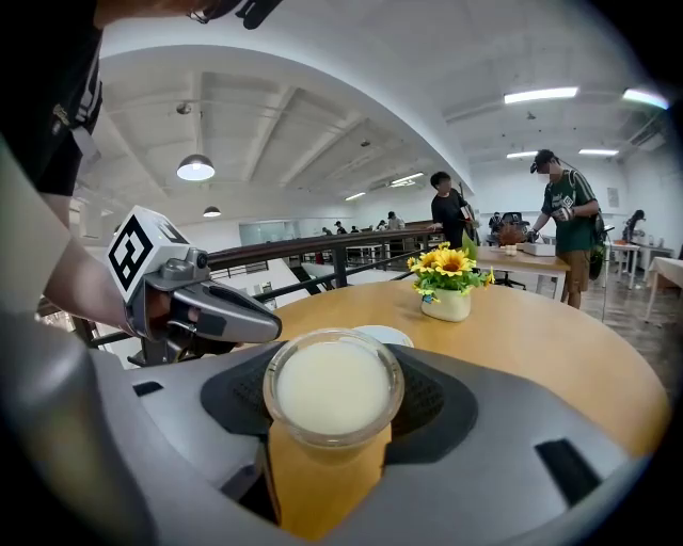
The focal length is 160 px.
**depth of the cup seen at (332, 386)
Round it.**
5 centimetres

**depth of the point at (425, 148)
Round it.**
179 centimetres

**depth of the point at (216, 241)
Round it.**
500 centimetres

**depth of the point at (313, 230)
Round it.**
657 centimetres

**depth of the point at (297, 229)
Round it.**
647 centimetres

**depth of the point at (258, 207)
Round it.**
563 centimetres

